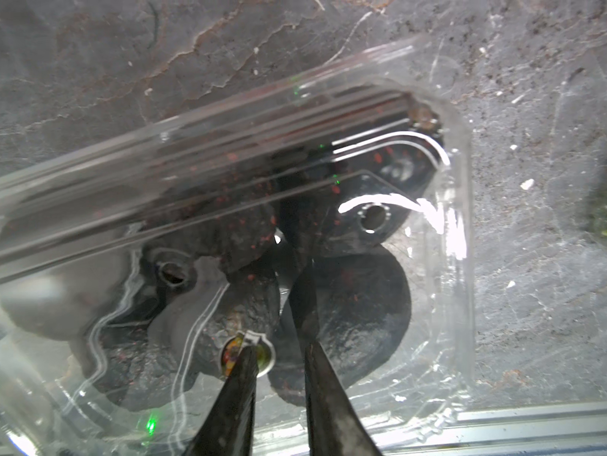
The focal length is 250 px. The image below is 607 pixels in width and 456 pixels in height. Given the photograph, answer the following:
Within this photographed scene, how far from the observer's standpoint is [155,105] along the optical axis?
130mm

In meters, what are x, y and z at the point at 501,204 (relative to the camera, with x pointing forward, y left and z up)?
(0.178, -0.127, 0.015)

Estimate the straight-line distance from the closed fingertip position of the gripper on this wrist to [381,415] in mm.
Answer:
194

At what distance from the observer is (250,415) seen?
0.093 metres

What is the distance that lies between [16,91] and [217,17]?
0.375ft

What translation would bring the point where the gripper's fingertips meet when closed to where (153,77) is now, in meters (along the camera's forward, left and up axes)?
(0.029, 0.071, 0.122)

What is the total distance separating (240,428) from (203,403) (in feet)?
0.564

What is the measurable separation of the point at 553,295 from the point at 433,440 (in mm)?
160

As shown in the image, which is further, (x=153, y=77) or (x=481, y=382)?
(x=481, y=382)

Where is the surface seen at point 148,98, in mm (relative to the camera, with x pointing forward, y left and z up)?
(129, 85, 66)

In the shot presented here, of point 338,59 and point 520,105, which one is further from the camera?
point 520,105

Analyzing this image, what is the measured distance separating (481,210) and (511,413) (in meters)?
0.197

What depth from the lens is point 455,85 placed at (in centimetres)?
14.7

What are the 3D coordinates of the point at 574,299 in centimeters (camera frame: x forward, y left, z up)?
(21.3, -20.1, -4.9)

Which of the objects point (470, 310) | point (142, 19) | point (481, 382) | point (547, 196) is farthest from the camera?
point (481, 382)

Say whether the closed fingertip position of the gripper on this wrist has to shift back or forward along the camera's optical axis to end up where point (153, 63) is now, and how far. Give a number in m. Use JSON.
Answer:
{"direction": "forward", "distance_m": 0.027}

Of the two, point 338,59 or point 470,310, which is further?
point 470,310

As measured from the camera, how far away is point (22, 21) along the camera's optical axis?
110 mm

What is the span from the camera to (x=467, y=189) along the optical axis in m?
0.171

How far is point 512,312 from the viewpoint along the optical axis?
0.212 metres

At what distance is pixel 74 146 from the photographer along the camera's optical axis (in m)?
0.132

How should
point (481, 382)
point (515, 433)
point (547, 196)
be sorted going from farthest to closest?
point (515, 433) → point (481, 382) → point (547, 196)

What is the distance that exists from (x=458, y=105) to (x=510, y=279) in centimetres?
12.6

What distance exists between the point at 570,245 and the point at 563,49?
0.120 metres

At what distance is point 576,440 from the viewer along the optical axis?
0.909 ft

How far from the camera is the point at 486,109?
15.5 cm

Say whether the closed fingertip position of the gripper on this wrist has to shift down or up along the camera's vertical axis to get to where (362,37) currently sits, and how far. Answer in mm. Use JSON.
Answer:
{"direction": "up", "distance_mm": 140}
